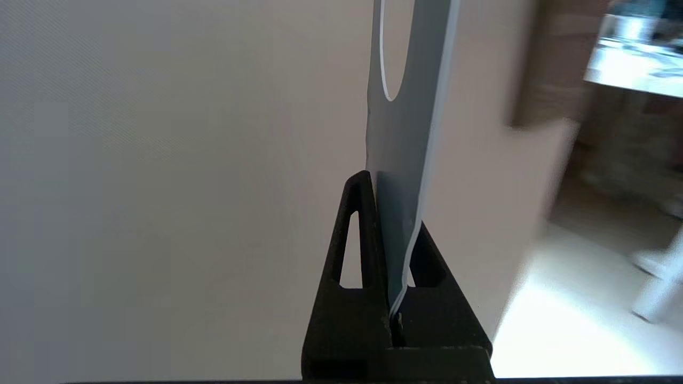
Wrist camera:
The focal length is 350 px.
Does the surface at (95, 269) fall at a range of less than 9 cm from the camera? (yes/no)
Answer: No.
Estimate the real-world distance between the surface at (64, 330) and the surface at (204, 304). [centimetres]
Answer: 9.1 cm.
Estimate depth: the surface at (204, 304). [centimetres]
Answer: 27.7 cm.
